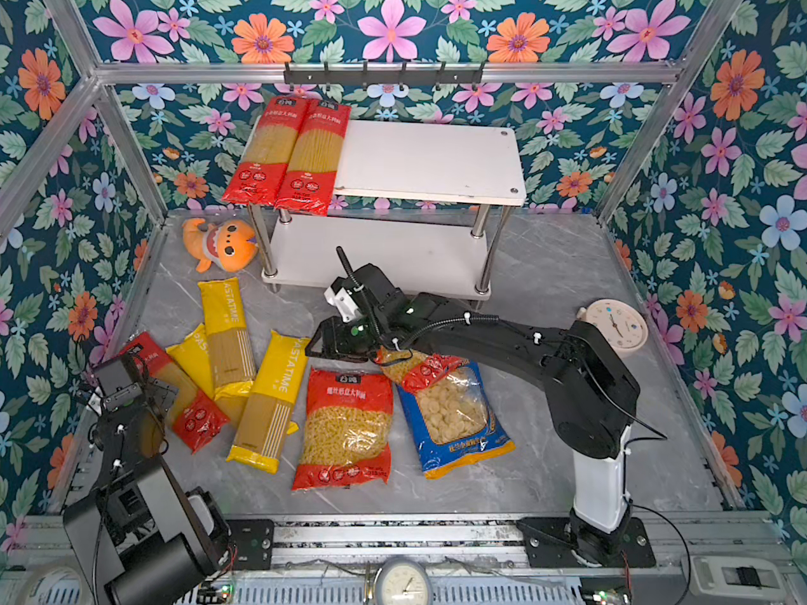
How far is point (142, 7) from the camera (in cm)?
85.7
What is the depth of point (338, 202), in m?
1.247
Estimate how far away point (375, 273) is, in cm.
70.4
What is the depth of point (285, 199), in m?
0.740
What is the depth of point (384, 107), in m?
1.032
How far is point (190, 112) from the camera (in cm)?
103.4
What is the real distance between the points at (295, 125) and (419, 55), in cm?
30.0
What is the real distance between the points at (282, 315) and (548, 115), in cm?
74.6
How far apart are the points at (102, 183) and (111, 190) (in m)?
0.035
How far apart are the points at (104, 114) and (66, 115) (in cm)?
16.5
